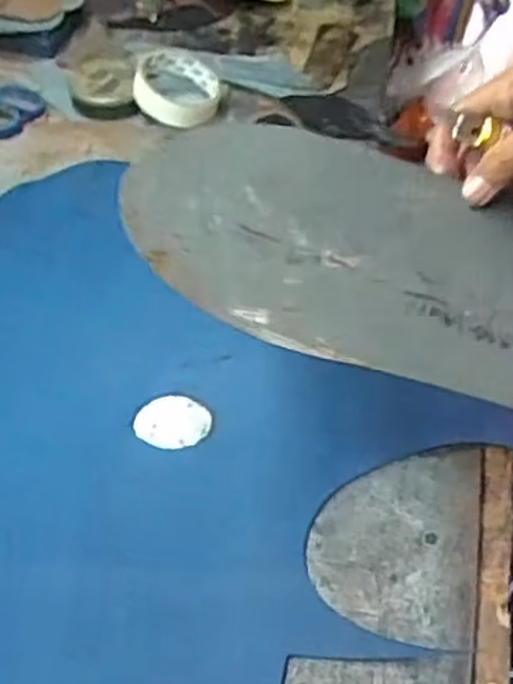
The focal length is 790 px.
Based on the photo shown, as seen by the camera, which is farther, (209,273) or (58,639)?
(58,639)

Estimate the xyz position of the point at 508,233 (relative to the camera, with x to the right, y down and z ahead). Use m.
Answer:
(0.156, -0.067, 0.517)

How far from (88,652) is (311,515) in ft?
0.539

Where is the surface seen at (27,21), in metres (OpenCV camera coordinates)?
(-0.251, -0.348, 0.877)

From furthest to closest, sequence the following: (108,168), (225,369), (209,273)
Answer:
(108,168) > (225,369) > (209,273)

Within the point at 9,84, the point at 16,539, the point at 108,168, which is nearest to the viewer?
the point at 16,539

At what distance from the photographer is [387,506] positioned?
50.9cm

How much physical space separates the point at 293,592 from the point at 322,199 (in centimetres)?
23.2

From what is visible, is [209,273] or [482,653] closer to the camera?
[209,273]

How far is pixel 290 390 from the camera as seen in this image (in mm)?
549

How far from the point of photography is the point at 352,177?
0.466 meters

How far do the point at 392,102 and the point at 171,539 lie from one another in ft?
2.692

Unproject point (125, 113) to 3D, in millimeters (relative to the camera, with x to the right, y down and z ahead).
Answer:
(-131, -225, 796)

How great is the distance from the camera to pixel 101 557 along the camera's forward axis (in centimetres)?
48.9

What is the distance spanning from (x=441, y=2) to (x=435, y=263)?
2.444 ft

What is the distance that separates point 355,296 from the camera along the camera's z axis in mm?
437

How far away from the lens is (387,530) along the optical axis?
1.638 feet

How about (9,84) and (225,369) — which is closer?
(225,369)

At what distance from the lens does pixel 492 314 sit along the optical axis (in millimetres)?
475

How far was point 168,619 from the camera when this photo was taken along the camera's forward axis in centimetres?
46.6

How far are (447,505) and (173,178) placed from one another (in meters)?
0.268

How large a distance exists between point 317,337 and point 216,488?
158 mm

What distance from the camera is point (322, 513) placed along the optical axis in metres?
0.505
